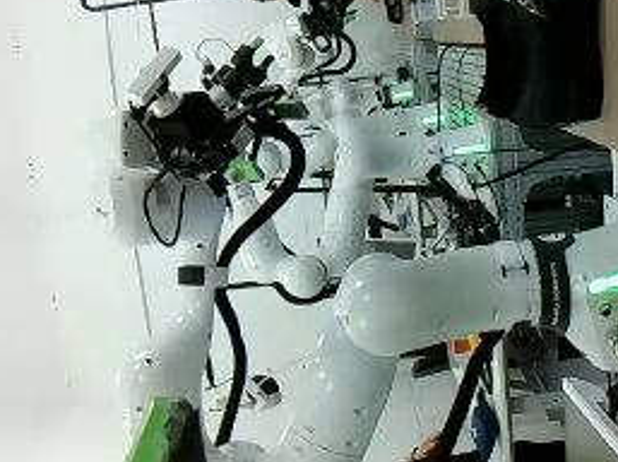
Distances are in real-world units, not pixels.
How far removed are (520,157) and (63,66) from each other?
3615 millimetres

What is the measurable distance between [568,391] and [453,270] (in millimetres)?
382

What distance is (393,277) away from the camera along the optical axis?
3.345 ft

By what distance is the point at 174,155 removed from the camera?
98.2 cm

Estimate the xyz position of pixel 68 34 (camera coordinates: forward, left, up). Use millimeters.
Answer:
(4954, 1445, 1137)

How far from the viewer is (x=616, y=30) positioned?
691mm

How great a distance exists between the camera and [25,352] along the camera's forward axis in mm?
5202

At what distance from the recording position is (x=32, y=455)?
188.51 inches

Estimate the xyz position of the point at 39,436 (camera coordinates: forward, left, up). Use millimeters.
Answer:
(4967, 1625, -1232)

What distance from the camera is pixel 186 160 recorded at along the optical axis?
0.985 m

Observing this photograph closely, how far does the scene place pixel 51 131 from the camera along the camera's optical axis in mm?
5043

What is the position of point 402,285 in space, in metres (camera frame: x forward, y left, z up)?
(1.016, -0.109, -0.064)

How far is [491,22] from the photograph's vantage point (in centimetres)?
78.8

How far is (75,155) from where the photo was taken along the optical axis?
5103 millimetres
